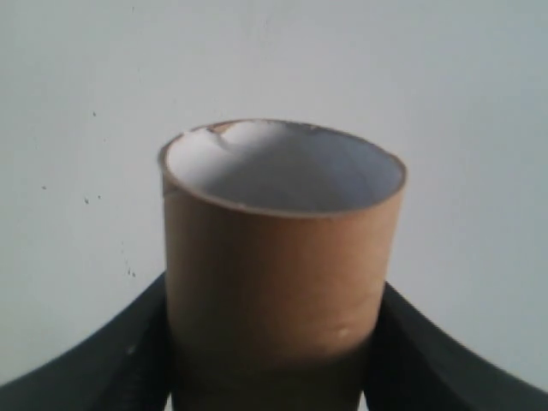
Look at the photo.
Compute the depth of the surface at (41, 211) in camera coordinates. Measure in cm. Round it. Answer in JSON.
Answer: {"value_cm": 69}
How far is the surface at (499, 279) from where the picture was taken, in cm? Round it. Answer in JSON.
Answer: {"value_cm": 50}
what is distance of the surface at (518, 246) to the camera
Measure in cm. Round it. Answer in JSON.
Answer: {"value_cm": 49}
What's nearer the camera in this picture, the surface at (368, 323) or the surface at (300, 114)? Answer in JSON.
Answer: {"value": "surface at (368, 323)"}
What distance separates the surface at (387, 290) from the camera, in cm? Round it. Answer in JSON.
Answer: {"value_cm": 10}
